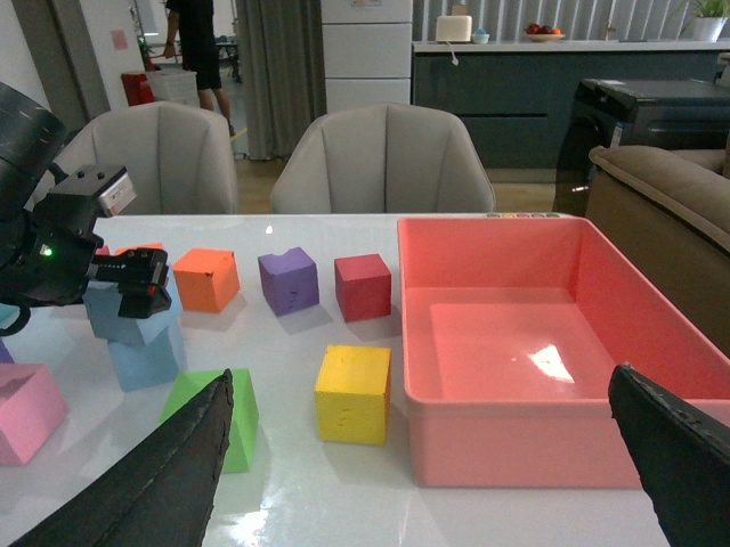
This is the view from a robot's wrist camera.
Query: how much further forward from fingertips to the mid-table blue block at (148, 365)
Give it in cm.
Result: 27.6 cm
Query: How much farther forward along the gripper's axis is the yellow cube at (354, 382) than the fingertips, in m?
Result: 0.213 m
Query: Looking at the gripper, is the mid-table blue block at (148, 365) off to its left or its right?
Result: Left
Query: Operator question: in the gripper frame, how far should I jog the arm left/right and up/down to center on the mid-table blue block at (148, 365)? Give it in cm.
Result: 22.9 cm to the left, then 23.6 cm down
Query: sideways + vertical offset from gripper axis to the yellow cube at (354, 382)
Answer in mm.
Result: 18 mm to the left, then 198 mm down
